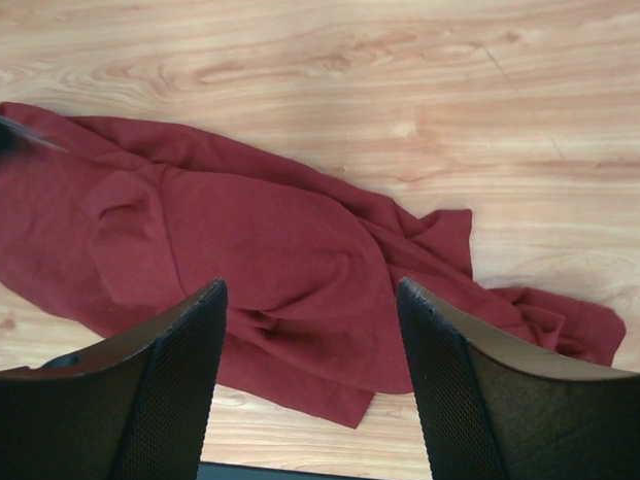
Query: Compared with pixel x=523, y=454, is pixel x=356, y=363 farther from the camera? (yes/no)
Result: Yes
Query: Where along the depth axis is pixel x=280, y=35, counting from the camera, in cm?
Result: About 37.2 cm.
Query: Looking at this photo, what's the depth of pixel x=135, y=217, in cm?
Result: 33.0 cm.
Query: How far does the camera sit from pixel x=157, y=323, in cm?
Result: Depth: 10.1 cm.
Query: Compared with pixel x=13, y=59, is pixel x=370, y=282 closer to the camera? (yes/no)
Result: Yes
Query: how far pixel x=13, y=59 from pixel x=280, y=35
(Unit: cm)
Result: Somewhere around 30.5 cm.
